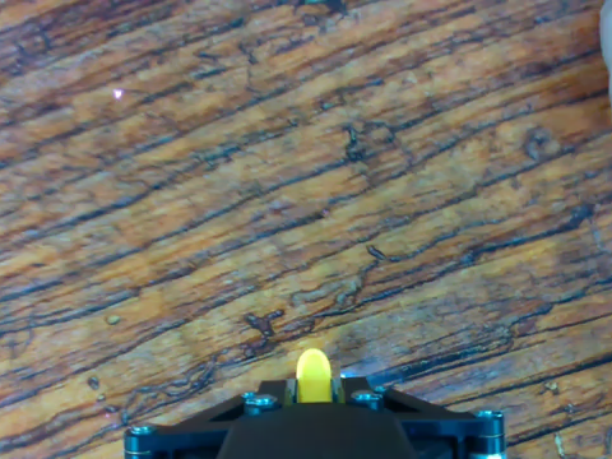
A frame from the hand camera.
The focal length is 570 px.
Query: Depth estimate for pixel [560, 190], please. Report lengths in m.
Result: 0.302 m
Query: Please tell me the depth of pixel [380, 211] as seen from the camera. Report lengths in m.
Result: 0.299 m
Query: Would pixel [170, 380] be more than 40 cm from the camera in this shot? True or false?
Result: false
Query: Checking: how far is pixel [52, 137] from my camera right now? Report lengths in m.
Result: 0.294 m
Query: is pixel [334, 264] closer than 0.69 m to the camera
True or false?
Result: true
